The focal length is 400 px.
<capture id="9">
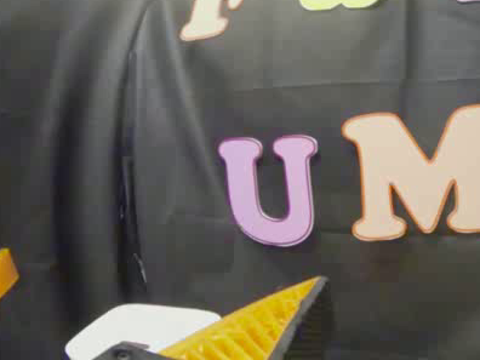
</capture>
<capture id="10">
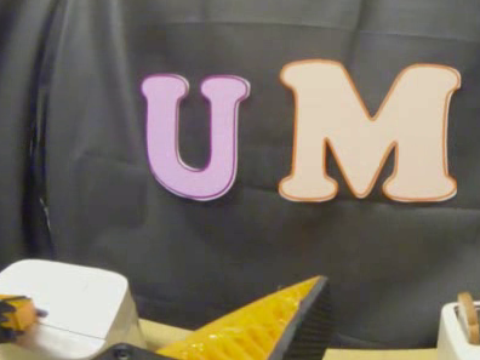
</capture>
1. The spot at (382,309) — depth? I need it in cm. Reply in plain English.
76.9 cm or so.
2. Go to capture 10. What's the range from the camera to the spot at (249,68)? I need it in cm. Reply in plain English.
Depth: 76.9 cm.
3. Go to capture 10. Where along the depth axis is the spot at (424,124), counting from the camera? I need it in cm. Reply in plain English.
Depth: 68.6 cm.
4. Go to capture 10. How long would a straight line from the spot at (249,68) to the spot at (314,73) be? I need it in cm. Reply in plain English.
Around 13.6 cm, point to point.
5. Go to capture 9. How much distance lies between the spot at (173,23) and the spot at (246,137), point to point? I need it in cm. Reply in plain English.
Approximately 48.7 cm.
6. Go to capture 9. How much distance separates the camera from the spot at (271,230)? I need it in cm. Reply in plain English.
The spot at (271,230) sits about 92.6 cm away.
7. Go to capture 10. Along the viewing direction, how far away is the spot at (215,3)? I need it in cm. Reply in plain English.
Roughly 77.6 cm.
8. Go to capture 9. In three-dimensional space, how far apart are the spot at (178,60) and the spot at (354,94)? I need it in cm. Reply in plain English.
Just about 52.5 cm.
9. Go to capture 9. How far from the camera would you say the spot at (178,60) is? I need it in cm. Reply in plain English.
I'd say 105.3 cm.
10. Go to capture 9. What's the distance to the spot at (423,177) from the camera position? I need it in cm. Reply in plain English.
That's 75.3 cm.
